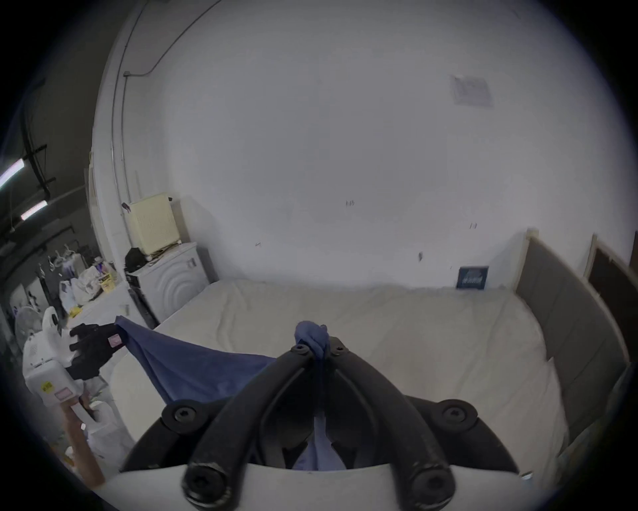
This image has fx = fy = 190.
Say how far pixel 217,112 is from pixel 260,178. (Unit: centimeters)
63.5
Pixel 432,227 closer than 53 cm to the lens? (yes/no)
No
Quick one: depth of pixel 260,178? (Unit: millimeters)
1015
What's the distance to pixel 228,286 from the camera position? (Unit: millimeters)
1256
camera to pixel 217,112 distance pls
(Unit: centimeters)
91.5
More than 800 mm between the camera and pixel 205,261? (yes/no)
Yes
